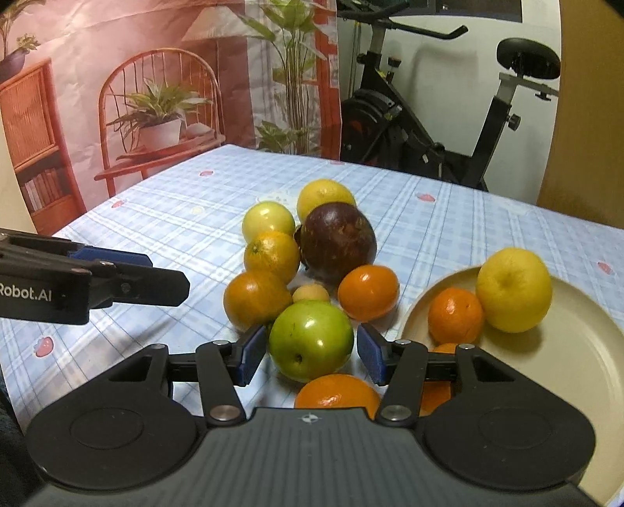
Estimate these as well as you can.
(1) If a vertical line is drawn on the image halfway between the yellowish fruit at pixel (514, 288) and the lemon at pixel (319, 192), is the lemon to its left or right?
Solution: Left
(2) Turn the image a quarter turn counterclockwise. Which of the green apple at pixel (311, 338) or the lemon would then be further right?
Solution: The green apple
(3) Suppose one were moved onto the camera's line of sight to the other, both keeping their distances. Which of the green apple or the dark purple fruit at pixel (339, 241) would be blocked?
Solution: The dark purple fruit
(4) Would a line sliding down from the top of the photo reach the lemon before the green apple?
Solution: Yes
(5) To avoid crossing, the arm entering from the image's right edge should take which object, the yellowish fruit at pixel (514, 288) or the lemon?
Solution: The yellowish fruit
